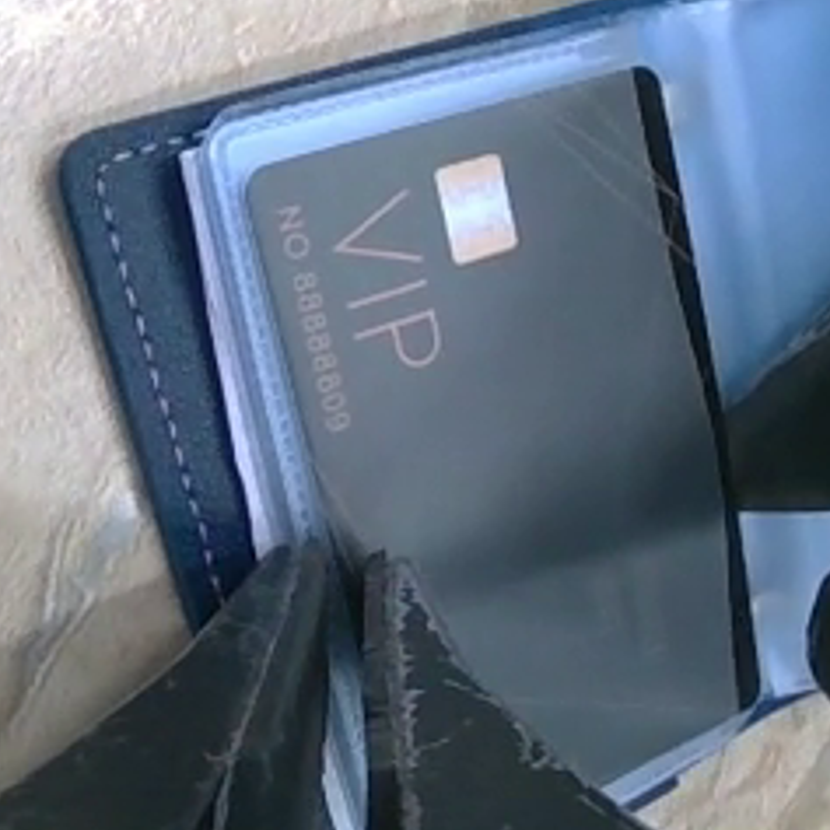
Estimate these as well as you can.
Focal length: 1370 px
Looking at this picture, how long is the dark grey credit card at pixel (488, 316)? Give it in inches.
3.2
